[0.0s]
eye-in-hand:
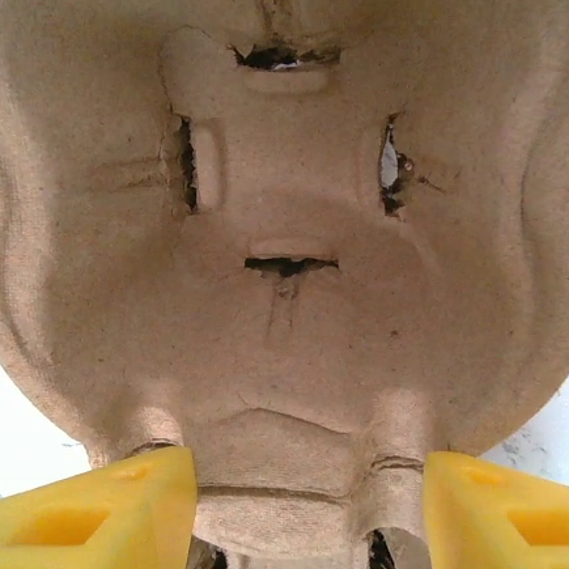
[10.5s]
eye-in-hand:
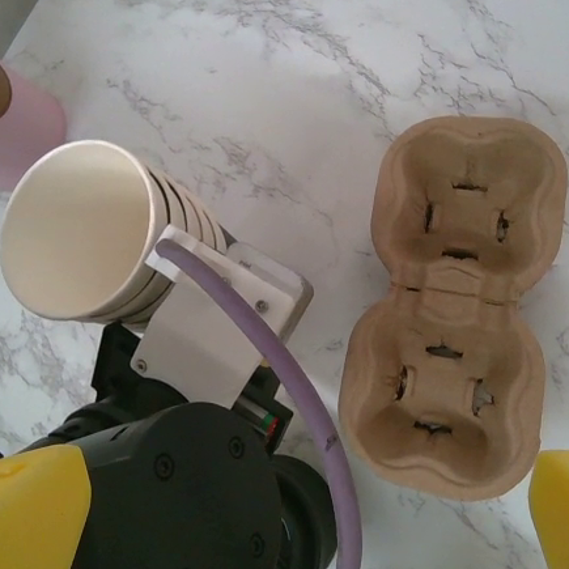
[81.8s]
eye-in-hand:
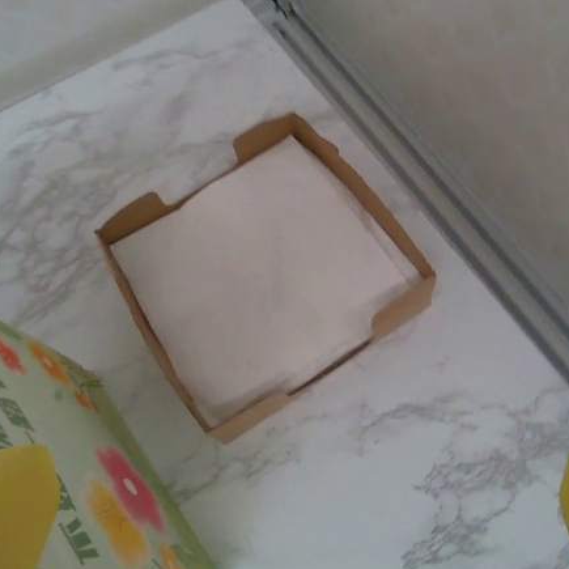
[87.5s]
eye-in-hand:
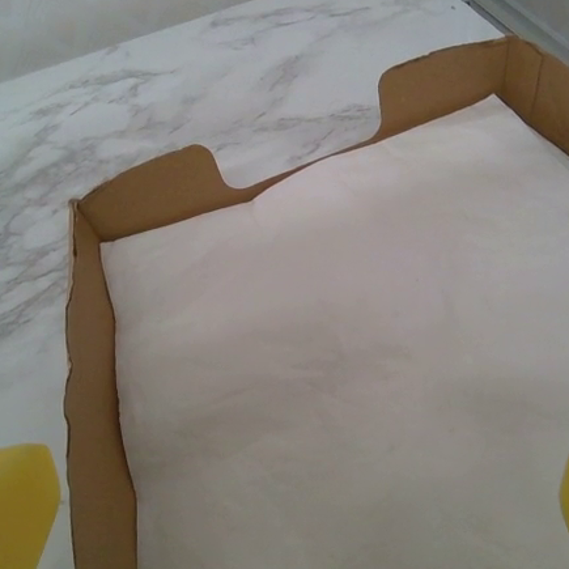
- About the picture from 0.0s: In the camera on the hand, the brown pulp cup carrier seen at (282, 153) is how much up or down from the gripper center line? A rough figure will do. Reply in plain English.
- 5 centimeters up.
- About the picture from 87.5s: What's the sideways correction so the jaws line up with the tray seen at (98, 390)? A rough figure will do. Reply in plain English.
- It's 7 centimeters left.
